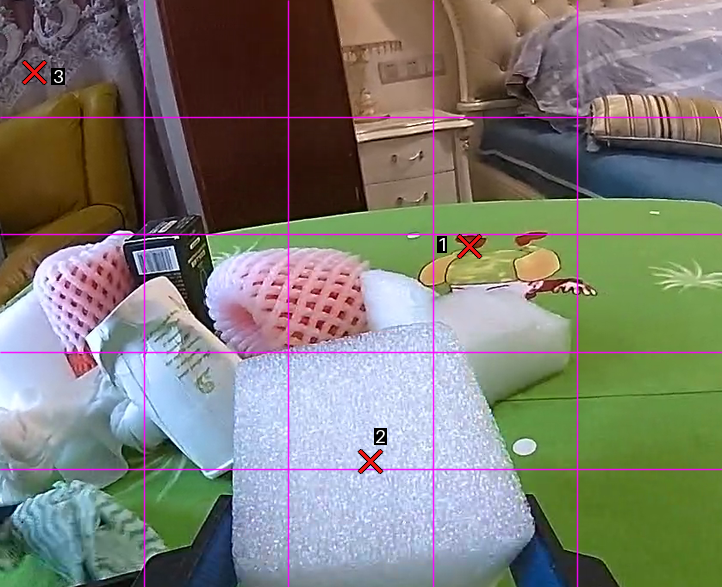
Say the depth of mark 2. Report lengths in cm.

10.3 centimeters.

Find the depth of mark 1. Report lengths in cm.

40.6 centimeters.

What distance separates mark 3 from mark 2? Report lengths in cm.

213.4 centimeters.

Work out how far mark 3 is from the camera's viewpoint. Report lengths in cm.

160.1 centimeters.

